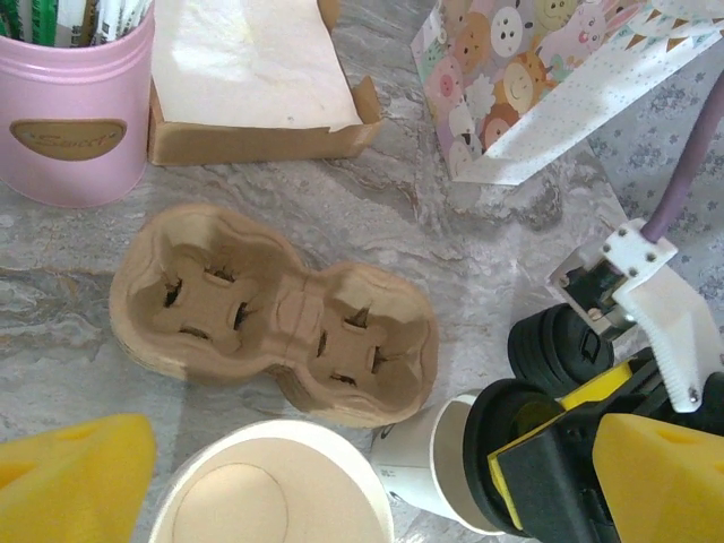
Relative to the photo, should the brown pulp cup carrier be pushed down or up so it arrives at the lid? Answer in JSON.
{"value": "down"}
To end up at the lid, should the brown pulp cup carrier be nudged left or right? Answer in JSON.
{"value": "right"}
